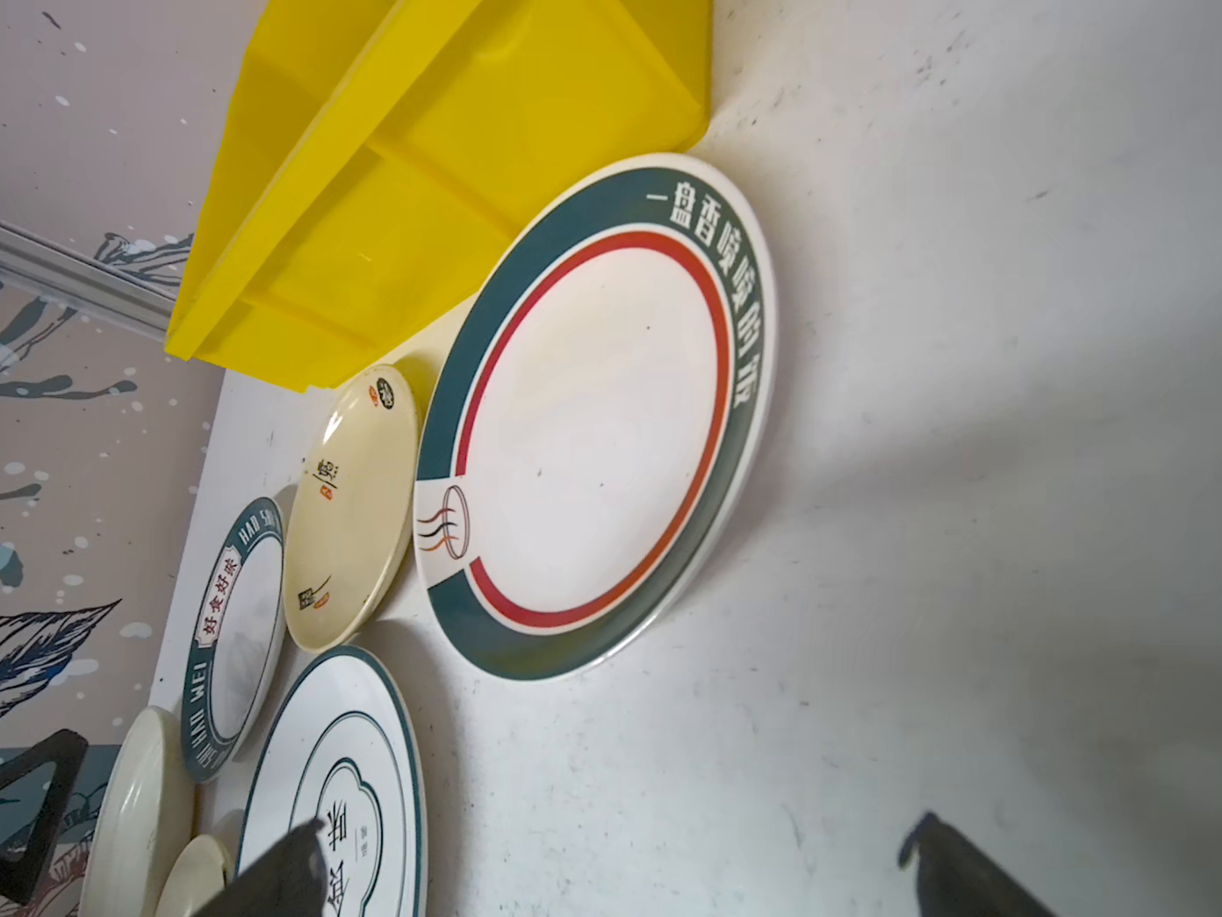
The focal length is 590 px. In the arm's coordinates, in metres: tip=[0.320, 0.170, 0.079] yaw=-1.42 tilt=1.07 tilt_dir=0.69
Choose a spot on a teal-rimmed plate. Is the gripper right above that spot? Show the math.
Teal-rimmed plate: at (604, 383)
Spot straight below the gripper: (808, 826)
Offset right in the picture: about -0.059 m
Offset up in the picture: about 0.137 m
Picture right, in the arm's axes = (cos(yaw), sin(yaw)) = (cos(-1.42), sin(-1.42)) = (0.150, -0.989)
Picture up, in the arm's axes = (-sin(yaw), cos(yaw)) = (0.989, 0.150)
Move = offset right * picture right + offset up * picture up = -0.059 * (0.150, -0.989) + 0.137 * (0.989, 0.150) = (0.127, 0.079) m
New position = tip + move = (0.320, 0.170) + (0.127, 0.079) = (0.447, 0.249) m
Length of the move = sqrt(0.127^2 + 0.079^2) = 0.150 m
Lined up (within 0.02 m)? 0.150 >= 0.02, so no
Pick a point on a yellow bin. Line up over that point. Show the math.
Yellow bin: at (417, 116)
Spot straight below the gripper: (808, 826)
Offset right in the picture: about -0.075 m
Offset up in the picture: about 0.211 m
Picture right, in the arm's axes = (cos(yaw), sin(yaw)) = (cos(-1.42), sin(-1.42)) = (0.150, -0.989)
Picture up, in the arm's axes = (-sin(yaw), cos(yaw)) = (0.989, 0.150)
Move = offset right * picture right + offset up * picture up = -0.075 * (0.150, -0.989) + 0.211 * (0.989, 0.150) = (0.197, 0.106) m
New position = tip + move = (0.320, 0.170) + (0.197, 0.106) = (0.517, 0.276) m
Length of the move = sqrt(0.197^2 + 0.106^2) = 0.224 m
Lined up before the move (within 0.02 m)? 0.224 >= 0.02, so no
